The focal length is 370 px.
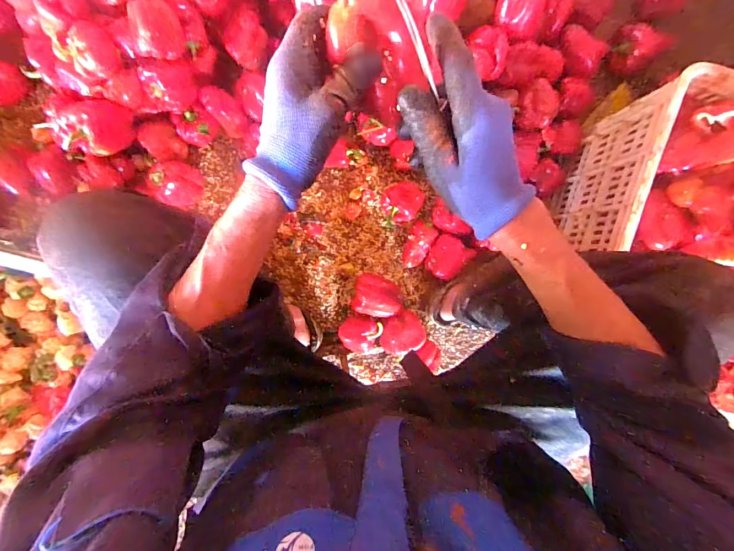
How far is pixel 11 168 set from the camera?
72.5 cm

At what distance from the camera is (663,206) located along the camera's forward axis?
0.555 m

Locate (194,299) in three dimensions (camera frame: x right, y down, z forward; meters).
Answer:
(-0.146, 0.020, 0.315)

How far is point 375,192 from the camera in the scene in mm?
820

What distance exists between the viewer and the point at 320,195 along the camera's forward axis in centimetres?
80.4

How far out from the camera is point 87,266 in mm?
334

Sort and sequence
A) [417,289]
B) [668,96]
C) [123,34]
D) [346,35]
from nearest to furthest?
1. [346,35]
2. [668,96]
3. [123,34]
4. [417,289]

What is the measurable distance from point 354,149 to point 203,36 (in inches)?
13.02

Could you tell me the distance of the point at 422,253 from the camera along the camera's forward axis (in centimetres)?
80.3

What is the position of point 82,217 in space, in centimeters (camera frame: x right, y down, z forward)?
(-25.8, -5.3, 33.7)

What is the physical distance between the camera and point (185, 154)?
2.454 ft

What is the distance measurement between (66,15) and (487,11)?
28.16 inches

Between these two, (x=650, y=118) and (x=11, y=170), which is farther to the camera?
(x=11, y=170)

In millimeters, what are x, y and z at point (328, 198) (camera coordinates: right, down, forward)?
(-84, -168, 808)

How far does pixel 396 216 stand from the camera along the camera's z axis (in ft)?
2.578

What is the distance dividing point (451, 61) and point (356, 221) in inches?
21.71

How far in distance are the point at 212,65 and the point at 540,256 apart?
27.45 inches

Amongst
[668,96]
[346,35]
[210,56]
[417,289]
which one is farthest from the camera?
[417,289]

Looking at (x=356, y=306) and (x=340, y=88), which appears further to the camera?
(x=356, y=306)

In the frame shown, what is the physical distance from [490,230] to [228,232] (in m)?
0.220

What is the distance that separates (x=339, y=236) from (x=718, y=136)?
650 mm

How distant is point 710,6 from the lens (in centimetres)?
84.9

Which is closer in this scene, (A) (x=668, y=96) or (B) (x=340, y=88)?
(B) (x=340, y=88)
